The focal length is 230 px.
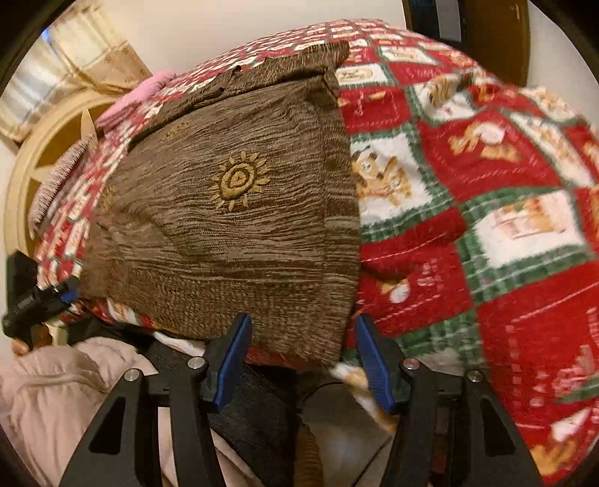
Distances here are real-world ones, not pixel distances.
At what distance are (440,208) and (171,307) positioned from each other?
196mm

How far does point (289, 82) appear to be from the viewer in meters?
0.230

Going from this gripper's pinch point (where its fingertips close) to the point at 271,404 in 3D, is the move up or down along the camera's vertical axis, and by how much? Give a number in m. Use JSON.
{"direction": "down", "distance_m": 0.097}

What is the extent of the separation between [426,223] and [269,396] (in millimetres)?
189

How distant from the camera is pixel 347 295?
11.7cm

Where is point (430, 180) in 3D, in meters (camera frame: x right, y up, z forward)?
(0.079, 0.048, 0.120)

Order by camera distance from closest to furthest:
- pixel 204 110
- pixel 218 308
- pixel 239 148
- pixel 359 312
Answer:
pixel 359 312 → pixel 218 308 → pixel 239 148 → pixel 204 110

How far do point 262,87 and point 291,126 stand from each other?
0.537 feet

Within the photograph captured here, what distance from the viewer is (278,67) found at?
273mm

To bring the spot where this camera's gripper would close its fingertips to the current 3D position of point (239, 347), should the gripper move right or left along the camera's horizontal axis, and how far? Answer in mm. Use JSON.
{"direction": "left", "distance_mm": 27}

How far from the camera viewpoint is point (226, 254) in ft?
0.486

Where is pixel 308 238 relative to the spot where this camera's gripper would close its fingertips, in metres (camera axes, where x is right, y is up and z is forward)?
(0.003, 0.048, 0.005)

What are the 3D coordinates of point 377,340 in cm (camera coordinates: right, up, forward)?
(3.1, -3.4, 8.6)

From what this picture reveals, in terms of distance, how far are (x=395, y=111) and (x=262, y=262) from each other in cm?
15.9

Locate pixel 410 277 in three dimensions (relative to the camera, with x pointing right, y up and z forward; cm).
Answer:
(5.5, -1.0, 10.7)

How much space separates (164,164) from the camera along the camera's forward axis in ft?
0.708

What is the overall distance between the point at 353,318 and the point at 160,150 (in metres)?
0.306

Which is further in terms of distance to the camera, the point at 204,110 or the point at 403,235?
the point at 204,110

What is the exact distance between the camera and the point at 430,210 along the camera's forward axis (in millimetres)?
113

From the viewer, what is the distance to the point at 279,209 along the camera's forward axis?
145 mm

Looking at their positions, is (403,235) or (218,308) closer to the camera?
(403,235)

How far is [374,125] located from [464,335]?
0.157 m

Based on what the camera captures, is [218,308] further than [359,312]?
Yes

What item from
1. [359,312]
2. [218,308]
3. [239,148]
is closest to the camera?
[359,312]

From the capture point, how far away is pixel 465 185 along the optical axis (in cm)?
10.4

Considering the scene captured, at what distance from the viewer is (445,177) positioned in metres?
0.114

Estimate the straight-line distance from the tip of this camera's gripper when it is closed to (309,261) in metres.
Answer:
0.035
